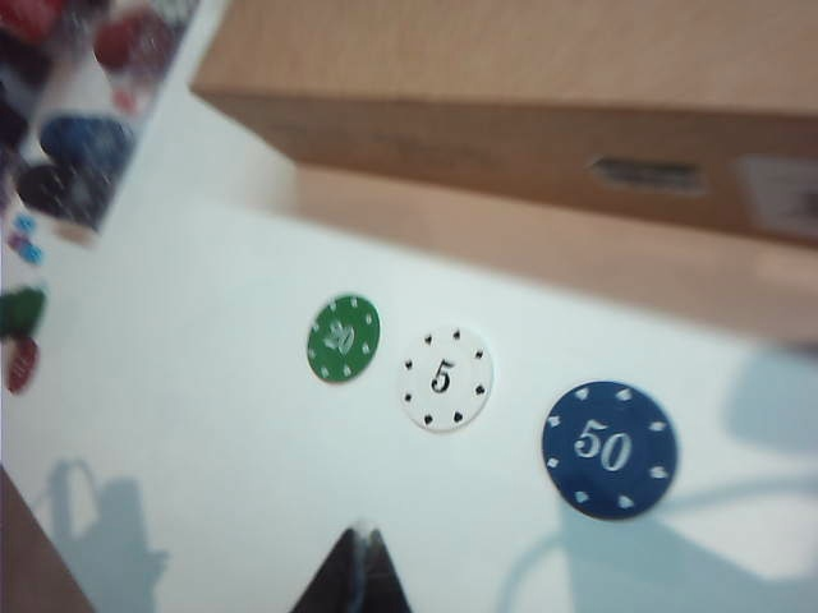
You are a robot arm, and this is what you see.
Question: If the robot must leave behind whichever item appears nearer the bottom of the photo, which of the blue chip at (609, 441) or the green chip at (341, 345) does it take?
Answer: the green chip

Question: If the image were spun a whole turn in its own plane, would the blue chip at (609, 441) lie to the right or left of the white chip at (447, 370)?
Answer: right

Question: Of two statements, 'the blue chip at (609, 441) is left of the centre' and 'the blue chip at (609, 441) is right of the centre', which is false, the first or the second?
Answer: the first

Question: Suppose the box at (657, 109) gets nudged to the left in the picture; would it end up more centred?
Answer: yes

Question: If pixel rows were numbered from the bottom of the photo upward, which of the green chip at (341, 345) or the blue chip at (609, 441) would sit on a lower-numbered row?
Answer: the blue chip

